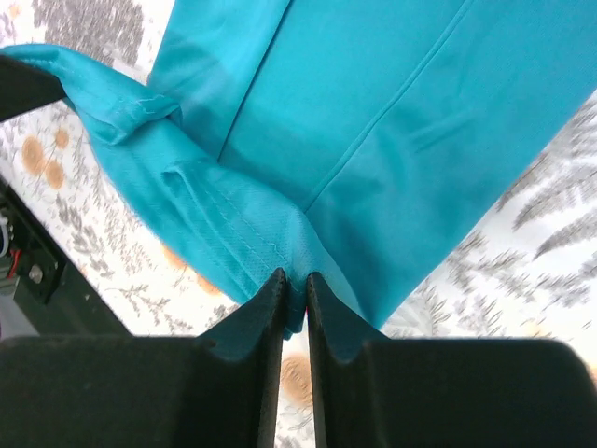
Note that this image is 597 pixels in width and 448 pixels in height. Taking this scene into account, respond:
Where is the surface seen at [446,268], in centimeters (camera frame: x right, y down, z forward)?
(8.5, 2.3, 21.1)

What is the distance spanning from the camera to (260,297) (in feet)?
0.357

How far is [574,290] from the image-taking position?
0.184 m

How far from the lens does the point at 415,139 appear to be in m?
0.203

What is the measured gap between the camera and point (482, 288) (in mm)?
203

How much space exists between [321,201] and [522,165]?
111 mm

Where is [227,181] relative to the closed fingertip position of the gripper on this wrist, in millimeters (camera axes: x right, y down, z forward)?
(-34, -42, 31)

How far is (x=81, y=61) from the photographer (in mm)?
196

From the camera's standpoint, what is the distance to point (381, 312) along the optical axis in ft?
0.734

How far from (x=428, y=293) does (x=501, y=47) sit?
5.33 inches

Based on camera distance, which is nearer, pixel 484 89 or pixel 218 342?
pixel 218 342

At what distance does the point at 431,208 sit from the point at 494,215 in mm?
33

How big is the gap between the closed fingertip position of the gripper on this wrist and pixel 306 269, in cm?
0.5

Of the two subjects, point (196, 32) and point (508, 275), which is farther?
point (196, 32)

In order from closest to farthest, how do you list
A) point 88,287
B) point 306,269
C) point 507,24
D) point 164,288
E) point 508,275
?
point 306,269 < point 507,24 < point 508,275 < point 164,288 < point 88,287

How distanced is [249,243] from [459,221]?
117 millimetres

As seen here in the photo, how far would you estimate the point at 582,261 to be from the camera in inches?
7.12

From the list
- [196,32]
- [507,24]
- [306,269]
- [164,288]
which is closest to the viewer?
[306,269]

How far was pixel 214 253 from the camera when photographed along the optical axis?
168 mm

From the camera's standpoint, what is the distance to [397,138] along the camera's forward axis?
0.207 metres

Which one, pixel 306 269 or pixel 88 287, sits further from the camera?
pixel 88 287

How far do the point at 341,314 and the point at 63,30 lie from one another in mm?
386

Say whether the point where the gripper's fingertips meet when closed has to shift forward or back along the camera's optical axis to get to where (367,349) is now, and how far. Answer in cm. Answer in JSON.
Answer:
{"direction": "back", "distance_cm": 11.0}

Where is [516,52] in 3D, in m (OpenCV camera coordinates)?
(0.105, -0.085, 0.176)

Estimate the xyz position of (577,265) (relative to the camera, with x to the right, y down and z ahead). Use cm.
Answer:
(14.0, 1.9, 18.2)

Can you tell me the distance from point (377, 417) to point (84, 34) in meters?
0.395

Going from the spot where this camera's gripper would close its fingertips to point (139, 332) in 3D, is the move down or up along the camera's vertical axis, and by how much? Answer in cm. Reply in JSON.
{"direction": "down", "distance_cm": 7.9}
